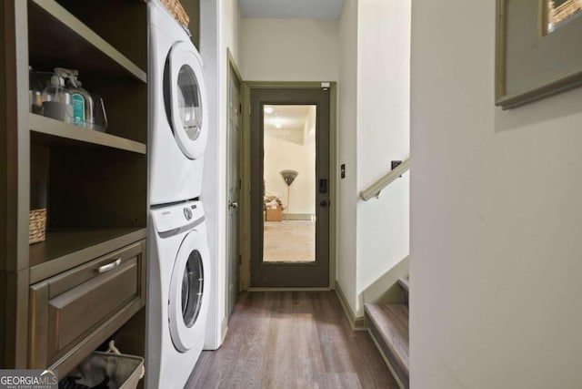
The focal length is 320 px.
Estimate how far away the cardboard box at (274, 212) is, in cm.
331.6
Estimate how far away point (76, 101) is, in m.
1.01
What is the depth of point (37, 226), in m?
0.89
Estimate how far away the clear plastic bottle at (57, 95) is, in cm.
94.2
